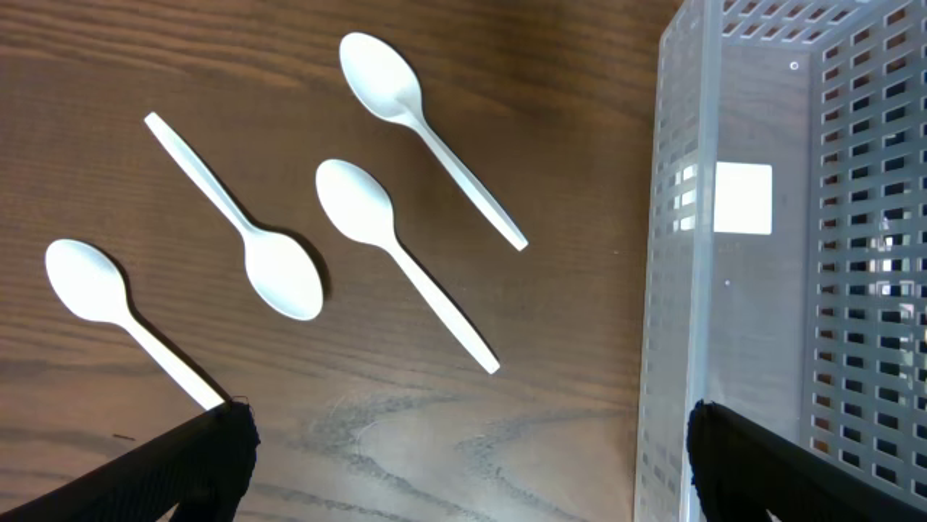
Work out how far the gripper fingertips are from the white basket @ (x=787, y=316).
About 289 millimetres
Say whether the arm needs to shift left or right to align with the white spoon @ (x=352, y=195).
Left
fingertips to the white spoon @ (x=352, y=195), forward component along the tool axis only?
About 211 millimetres
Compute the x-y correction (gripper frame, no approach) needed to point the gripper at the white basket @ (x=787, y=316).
Right: 205 millimetres, then down: 91 millimetres
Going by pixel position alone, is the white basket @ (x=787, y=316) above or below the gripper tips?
Above
